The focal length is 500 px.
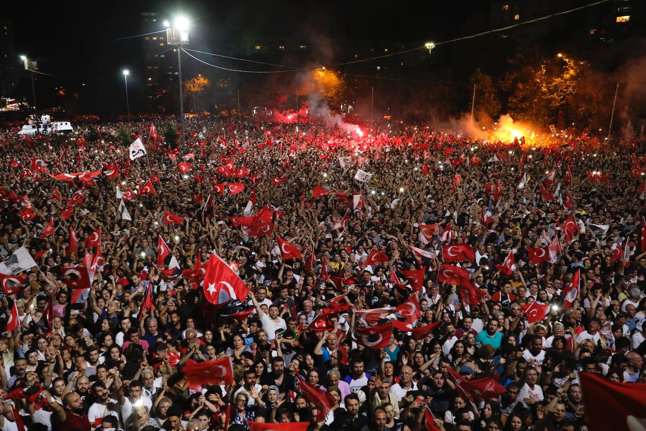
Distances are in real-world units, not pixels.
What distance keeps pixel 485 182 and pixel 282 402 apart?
12.7m

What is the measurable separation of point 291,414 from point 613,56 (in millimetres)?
42601

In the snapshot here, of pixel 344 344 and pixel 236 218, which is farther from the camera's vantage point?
pixel 236 218

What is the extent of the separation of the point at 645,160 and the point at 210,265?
19.6m

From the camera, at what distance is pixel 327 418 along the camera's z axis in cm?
509

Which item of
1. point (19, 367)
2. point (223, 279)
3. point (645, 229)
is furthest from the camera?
point (645, 229)

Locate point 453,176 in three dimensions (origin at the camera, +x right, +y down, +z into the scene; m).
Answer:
(4.54, -1.34, 17.58)

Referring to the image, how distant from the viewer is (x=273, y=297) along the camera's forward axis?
7879mm

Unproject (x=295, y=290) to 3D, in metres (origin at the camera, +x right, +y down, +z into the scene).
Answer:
(-0.43, 1.17, 7.91)

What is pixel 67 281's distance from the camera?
7531mm

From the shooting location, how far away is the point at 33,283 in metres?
7.85

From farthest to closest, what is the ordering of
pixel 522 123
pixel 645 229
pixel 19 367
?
pixel 522 123 > pixel 645 229 > pixel 19 367

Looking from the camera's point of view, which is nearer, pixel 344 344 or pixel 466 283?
pixel 344 344

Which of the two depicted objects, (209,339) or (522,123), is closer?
(209,339)

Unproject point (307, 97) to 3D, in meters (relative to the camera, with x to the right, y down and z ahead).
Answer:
(-1.85, -14.22, 60.62)

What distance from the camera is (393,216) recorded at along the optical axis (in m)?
12.6

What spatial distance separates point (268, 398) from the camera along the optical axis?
5.20 metres

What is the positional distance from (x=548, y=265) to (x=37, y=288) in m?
8.65

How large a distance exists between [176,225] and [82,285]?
462 cm

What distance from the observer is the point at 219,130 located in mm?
46250

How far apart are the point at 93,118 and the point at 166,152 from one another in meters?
58.0

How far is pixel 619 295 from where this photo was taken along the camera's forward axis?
7926mm

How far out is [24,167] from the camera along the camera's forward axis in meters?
19.8
